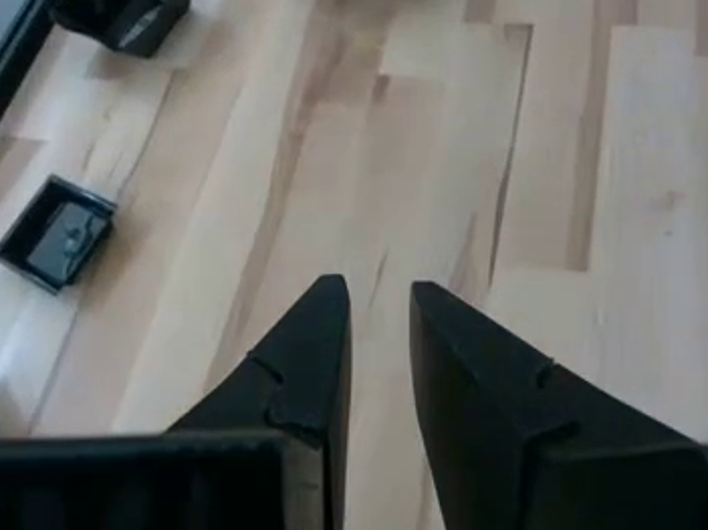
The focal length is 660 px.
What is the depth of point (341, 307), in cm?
9.4
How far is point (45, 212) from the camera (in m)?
0.409
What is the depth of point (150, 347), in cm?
35.4
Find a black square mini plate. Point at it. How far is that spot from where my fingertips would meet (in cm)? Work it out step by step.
Where the fingertips would meet: at (384, 307), depth ≈ 11.0 cm
Black square mini plate: at (61, 228), depth ≈ 40.3 cm
Ahead = object depth − fingertip depth = 40.3 − 11.0 = 29.3 cm
Right of the fingertips ≈ -17.3 cm
Down from the fingertips ≈ 0.3 cm
Total distance = √(ahead² + right² + down²) = √(29.3² + (-17.3)² + 0.3²) = 34.0 cm
